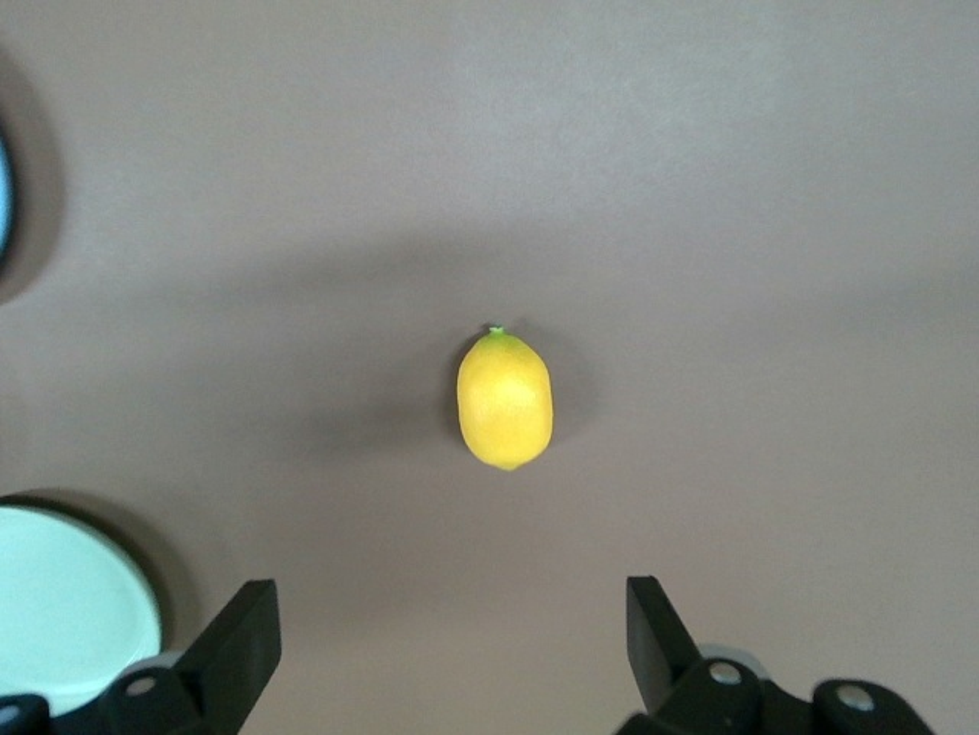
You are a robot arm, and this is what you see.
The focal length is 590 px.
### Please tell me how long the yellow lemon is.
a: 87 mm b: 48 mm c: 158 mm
a

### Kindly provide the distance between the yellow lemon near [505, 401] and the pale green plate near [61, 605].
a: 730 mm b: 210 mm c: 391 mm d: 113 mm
c

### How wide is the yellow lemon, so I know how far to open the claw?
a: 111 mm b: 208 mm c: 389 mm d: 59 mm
d

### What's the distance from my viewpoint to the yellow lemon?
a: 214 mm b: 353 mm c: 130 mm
b

